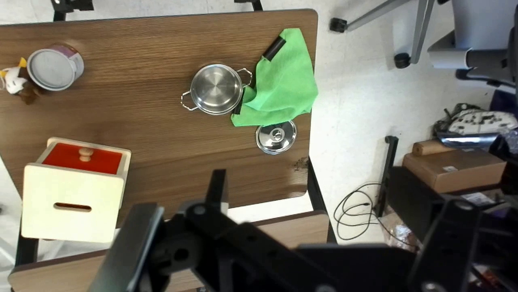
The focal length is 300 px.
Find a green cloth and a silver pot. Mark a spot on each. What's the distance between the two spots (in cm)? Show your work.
Green cloth: pixel (281, 97), depth ≈ 60.7 cm
Silver pot: pixel (216, 84), depth ≈ 59.0 cm
Offset in the image plane ≈ 13.2 cm
Depth offset = 60.7 - 59.0 = 1.7 cm
Total distance = sqrt(offset in the image plane^2 + depth offset^2) = sqrt(13.2^2 + 1.7^2) = 13.3 cm
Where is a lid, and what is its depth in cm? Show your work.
Pixel: (276, 136)
Edge pixels: (256, 142), (296, 134)
Apparent span = sqrt((296 - 256)^2 + (142 - 134)^2) = 41 px
Physical span ≈ 9.4 cm
Depth = focal length * physical span / apparent span = 300 * 9.4 / 41 = 68.8 cm
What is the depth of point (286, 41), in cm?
58.9
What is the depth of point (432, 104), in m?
1.68
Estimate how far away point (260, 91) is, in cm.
59.1
